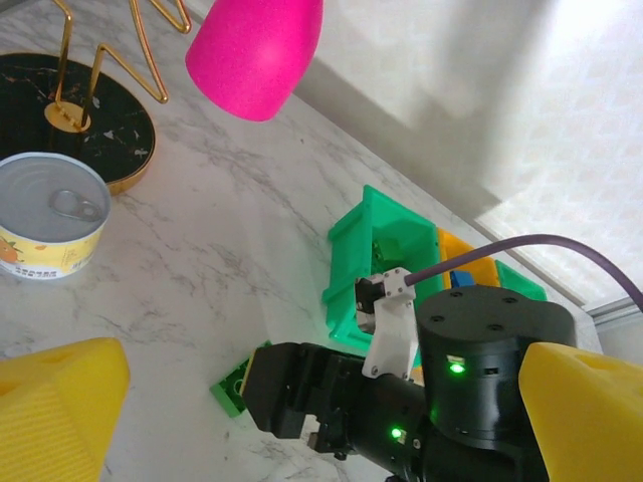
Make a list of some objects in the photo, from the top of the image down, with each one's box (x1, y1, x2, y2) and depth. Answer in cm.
pink cup: [186, 0, 323, 122], 27.3 cm
gold wire mug rack: [44, 0, 192, 133], 35.2 cm
silver tin can: [0, 153, 112, 280], 27.1 cm
green plastic bin: [323, 186, 443, 351], 49.8 cm

